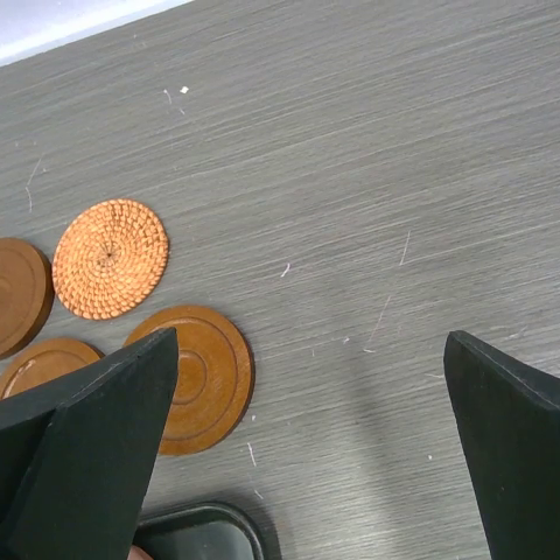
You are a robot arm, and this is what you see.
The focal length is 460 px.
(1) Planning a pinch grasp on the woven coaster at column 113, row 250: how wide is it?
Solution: The width of the woven coaster at column 113, row 250 is 10.5 centimetres.
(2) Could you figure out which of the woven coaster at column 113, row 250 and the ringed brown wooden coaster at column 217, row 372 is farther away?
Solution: Checking the woven coaster at column 113, row 250 against the ringed brown wooden coaster at column 217, row 372, the farther from the camera turns out to be the woven coaster.
